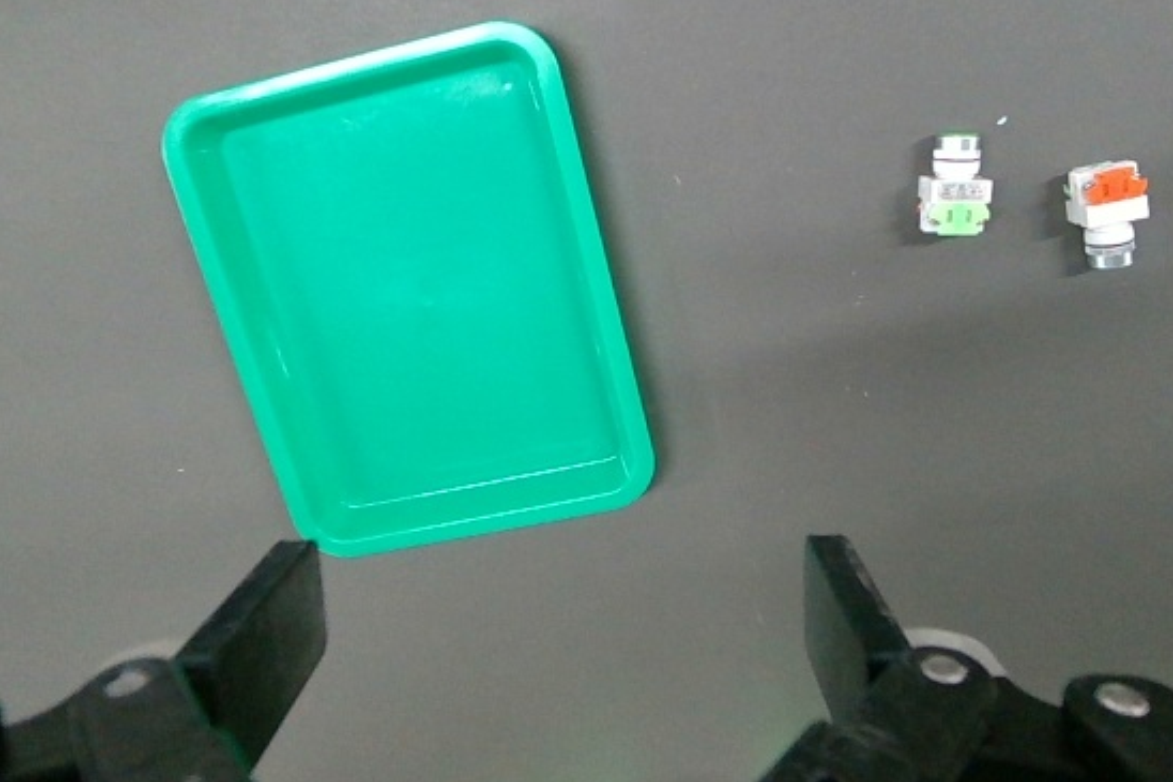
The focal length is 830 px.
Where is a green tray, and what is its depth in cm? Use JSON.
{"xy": [386, 206], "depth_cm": 55.6}
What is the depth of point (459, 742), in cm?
66.2
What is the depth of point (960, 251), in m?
0.54
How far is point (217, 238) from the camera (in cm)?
54.4
